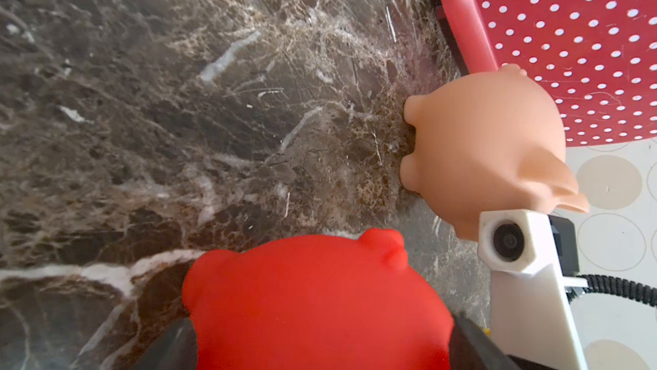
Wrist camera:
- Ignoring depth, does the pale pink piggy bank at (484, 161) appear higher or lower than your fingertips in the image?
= higher
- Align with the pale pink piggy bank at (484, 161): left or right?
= right
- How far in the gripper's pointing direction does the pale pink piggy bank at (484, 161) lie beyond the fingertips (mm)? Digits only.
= 132
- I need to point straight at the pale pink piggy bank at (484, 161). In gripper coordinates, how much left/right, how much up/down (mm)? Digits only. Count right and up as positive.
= (108, -22)
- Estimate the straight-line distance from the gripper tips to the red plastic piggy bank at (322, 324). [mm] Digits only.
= 8
